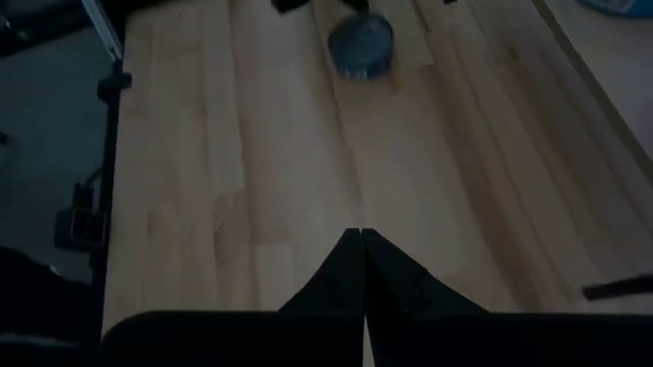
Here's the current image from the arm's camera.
1. how much deeper in the frame is the spot at column 246, row 172 than the spot at column 371, row 243
0.333 m
2. How far apart, point to point, are the spot at column 246, row 172 and the spot at column 174, row 76?
0.225 m
3. The spot at column 174, row 76 and the spot at column 574, row 286: which one is nearer to the camera?
the spot at column 574, row 286
